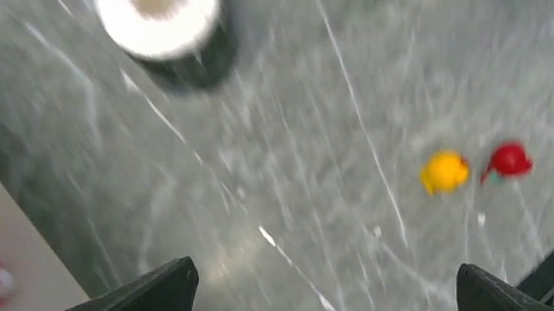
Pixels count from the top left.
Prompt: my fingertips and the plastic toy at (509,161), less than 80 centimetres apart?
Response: yes

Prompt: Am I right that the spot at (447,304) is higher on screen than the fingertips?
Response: no

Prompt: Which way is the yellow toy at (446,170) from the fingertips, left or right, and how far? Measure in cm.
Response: 9.7 to the right

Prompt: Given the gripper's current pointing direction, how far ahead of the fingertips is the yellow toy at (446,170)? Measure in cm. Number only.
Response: 22.2

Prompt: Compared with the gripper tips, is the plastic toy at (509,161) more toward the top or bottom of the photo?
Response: top

